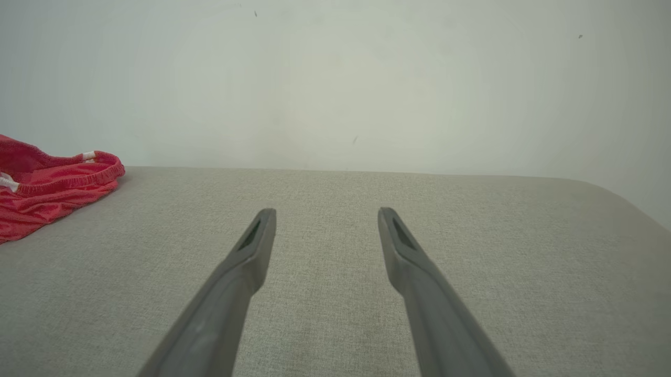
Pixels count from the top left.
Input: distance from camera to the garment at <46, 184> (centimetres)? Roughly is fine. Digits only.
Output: 31
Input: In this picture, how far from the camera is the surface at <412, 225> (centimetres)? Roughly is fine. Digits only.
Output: 29
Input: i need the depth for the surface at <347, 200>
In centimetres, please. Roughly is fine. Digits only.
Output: 34
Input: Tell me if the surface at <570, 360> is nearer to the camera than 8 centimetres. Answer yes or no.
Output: no
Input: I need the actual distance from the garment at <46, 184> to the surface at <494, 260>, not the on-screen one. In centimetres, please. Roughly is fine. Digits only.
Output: 53
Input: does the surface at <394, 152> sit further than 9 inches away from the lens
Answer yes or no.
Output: yes
